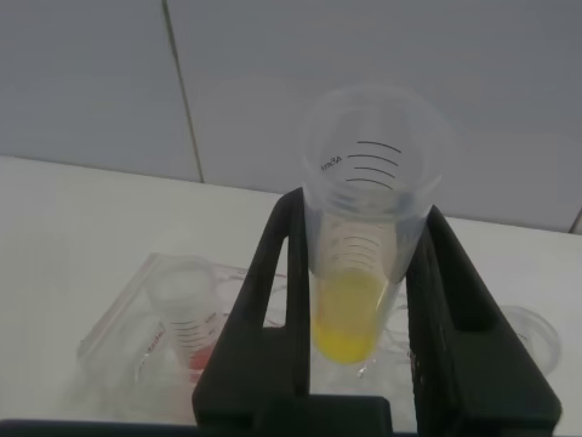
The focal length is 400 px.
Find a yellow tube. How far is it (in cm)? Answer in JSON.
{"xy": [364, 231], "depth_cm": 9.6}
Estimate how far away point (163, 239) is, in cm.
38.0
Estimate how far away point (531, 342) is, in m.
0.293
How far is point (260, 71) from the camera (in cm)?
36.0
